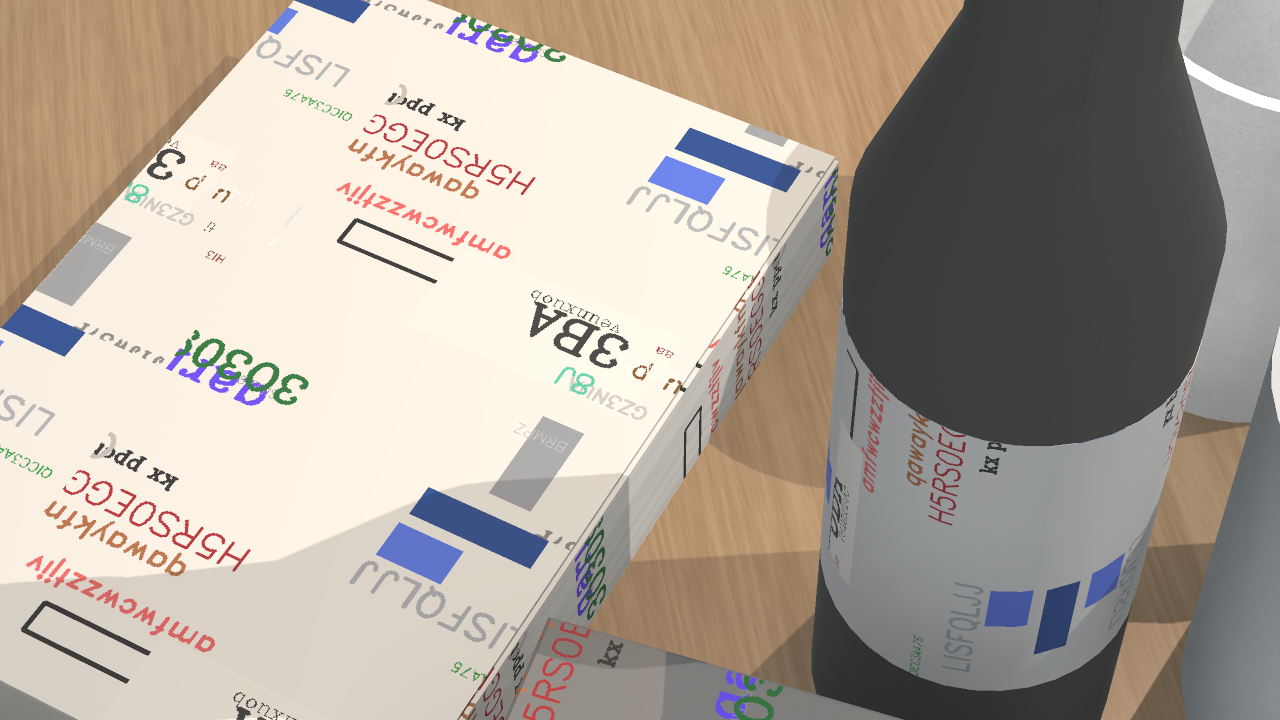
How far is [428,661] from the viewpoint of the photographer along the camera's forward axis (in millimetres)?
481

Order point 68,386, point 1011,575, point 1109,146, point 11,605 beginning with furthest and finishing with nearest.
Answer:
point 68,386 > point 11,605 > point 1011,575 > point 1109,146

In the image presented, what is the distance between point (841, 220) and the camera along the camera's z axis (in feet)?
1.941

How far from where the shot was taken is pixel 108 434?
0.515 metres

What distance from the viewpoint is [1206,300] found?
402 mm

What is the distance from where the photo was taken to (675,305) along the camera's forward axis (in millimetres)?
535

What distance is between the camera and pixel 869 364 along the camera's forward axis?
417 millimetres

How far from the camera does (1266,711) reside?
471 millimetres

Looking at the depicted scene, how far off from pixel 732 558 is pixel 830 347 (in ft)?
0.200

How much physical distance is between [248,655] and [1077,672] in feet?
0.509

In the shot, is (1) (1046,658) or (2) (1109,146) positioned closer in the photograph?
(2) (1109,146)

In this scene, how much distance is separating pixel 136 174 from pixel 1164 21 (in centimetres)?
30.9

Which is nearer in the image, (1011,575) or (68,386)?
(1011,575)

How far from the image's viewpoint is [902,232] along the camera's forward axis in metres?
0.393

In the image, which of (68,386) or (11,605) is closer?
(11,605)

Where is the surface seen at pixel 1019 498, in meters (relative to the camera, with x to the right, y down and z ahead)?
(0.062, 0.023, 0.419)

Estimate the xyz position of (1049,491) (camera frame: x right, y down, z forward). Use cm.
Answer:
(6.7, 2.2, 41.8)

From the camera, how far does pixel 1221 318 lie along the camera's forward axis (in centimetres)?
52.3

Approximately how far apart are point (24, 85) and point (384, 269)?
0.133 meters

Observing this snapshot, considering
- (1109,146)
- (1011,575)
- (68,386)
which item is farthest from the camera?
(68,386)

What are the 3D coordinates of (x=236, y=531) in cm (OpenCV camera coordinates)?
(-7.9, 3.4, 50.0)

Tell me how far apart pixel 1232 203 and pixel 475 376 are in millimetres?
155

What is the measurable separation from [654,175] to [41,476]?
0.146m
